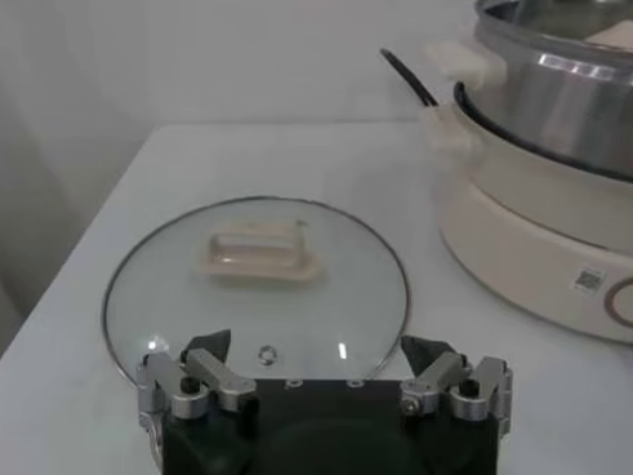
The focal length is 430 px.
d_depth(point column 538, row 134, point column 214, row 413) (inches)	6.1
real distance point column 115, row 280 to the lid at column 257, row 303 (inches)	5.8
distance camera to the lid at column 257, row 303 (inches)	15.0
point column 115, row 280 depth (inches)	16.0
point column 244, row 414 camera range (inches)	5.6
